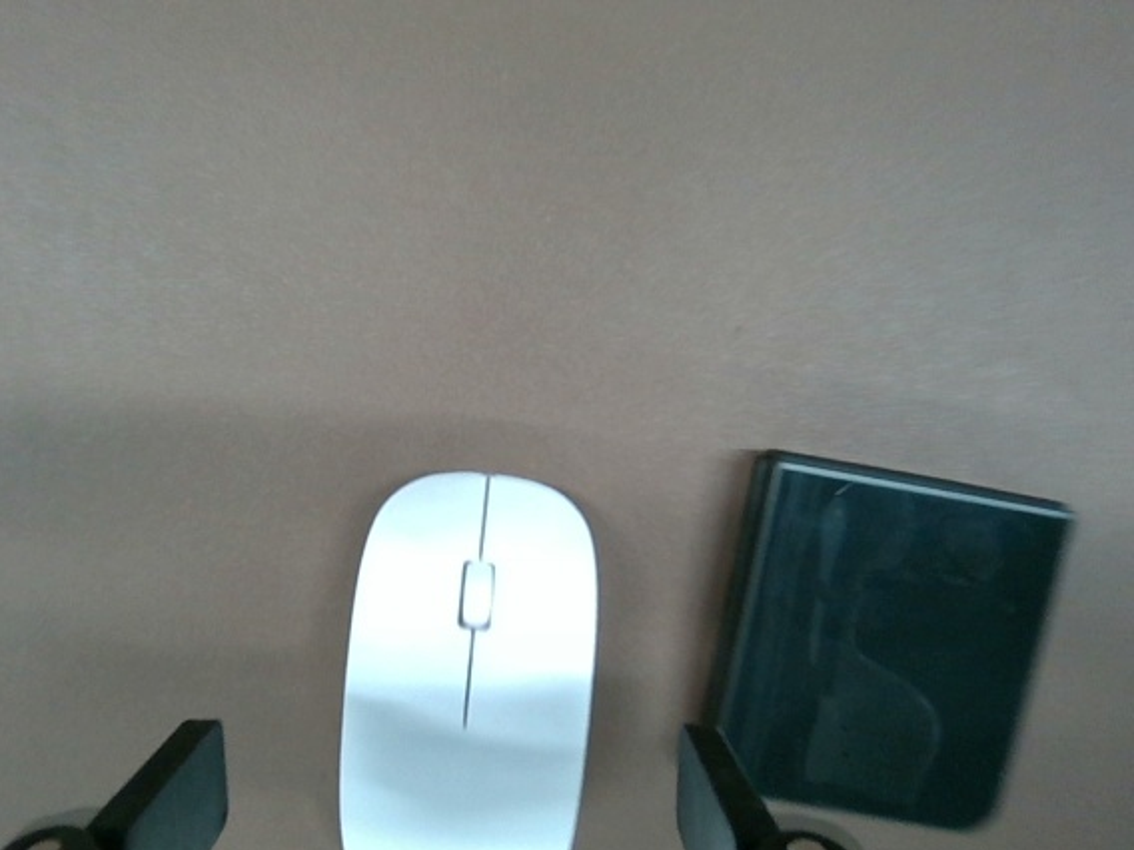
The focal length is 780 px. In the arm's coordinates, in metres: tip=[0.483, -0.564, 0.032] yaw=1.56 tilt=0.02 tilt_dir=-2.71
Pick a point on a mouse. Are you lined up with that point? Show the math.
Mouse: pixel (470, 689)
Going straight down, the gripper lands at: (457, 751)
Error right in the image ≈ 0.004 m
Error up in the image ≈ 0.015 m
Image right, in the arm's axes = (cos(yaw), sin(yaw)) = (cos(1.56), sin(1.56)) = (0.011, 1.000)
Image up, in the arm's axes = (-sin(yaw), cos(yaw)) = (-1.000, 0.011)
Move = error right · image right + error up · image up = 0.004 · (0.011, 1.000) + 0.015 · (-1.000, 0.011) = (-0.015, 0.004) m
Target = tip + move = (0.483, -0.564) + (-0.015, 0.004) = (0.468, -0.560) m
Length of the move = √((-0.015)² + 0.004²) = 0.016 m
Lined up (within 0.02 m)? 0.016 < 0.02, so yes
